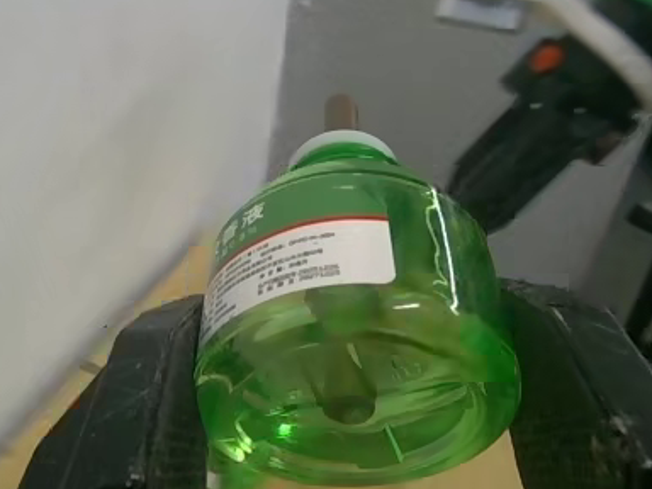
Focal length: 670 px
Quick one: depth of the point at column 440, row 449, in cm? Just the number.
9.3
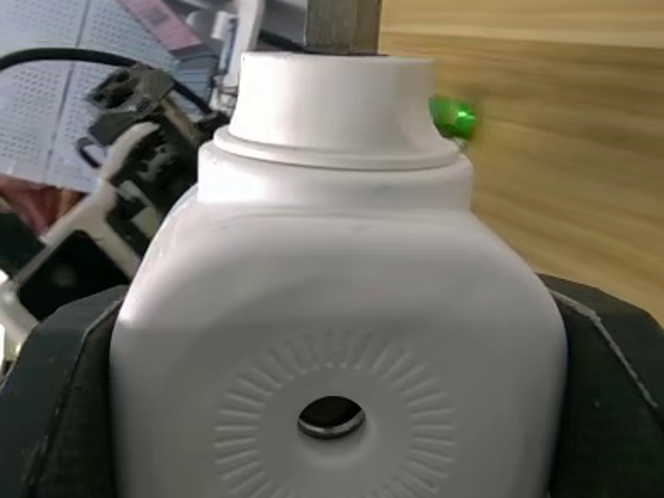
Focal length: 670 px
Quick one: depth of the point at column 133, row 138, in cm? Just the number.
25.8
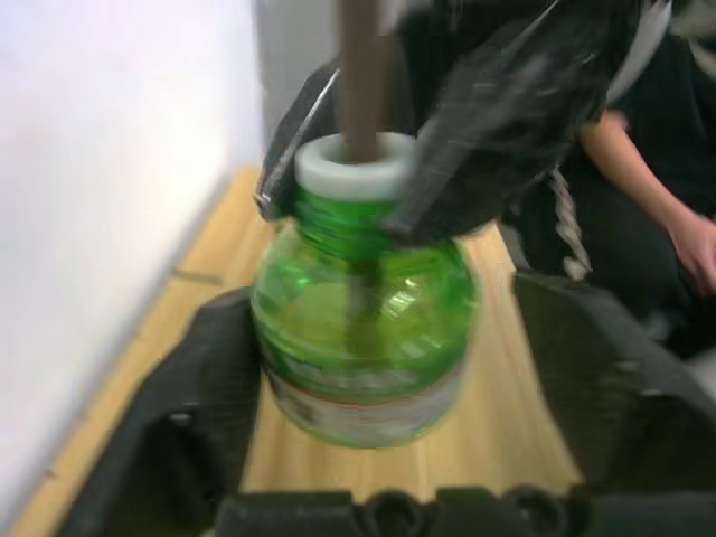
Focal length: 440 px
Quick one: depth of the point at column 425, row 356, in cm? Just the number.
7.8
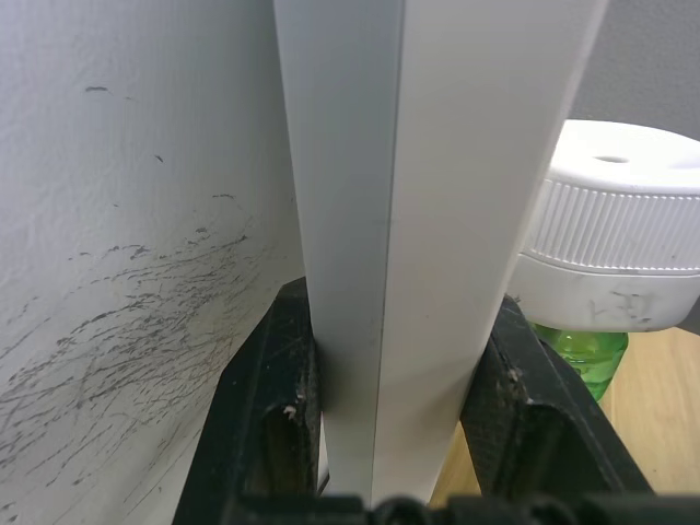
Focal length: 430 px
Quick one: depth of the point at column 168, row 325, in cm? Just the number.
9.3
